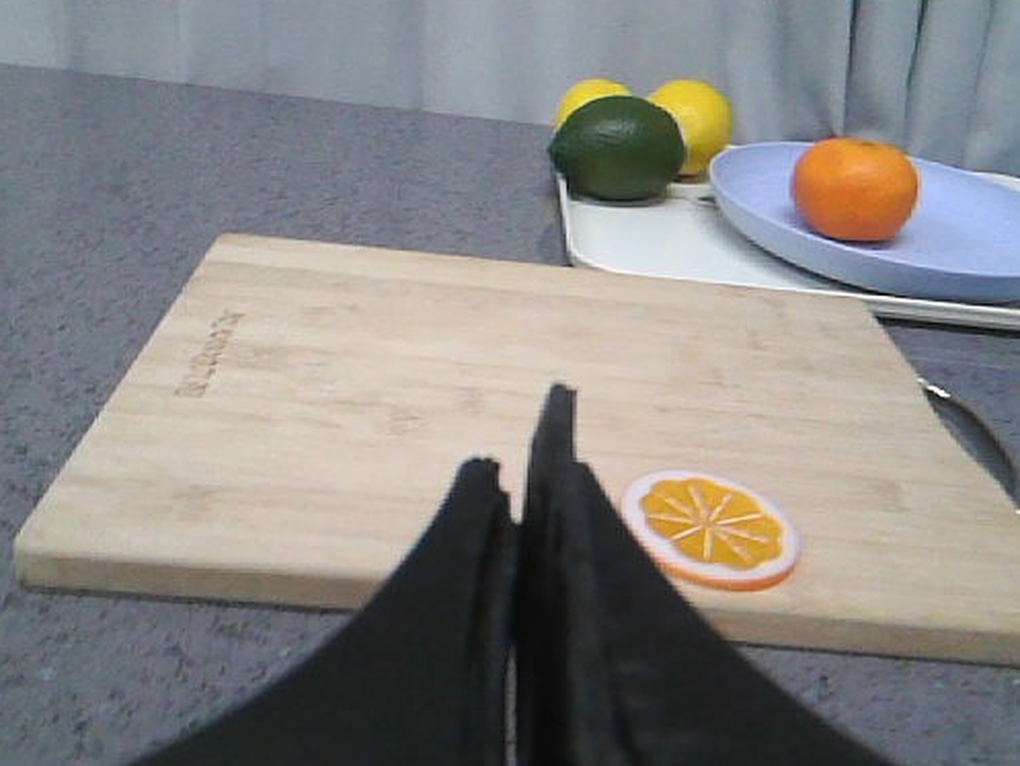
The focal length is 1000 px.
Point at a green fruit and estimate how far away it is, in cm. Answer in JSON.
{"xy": [618, 148], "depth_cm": 62.3}
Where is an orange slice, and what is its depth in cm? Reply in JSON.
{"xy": [719, 534], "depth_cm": 32.6}
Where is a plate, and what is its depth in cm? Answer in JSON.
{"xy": [977, 241], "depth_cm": 66.7}
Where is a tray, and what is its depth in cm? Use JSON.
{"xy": [678, 237], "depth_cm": 61.9}
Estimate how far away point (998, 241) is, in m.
0.66
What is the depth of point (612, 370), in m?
0.42
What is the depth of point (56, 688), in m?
0.27
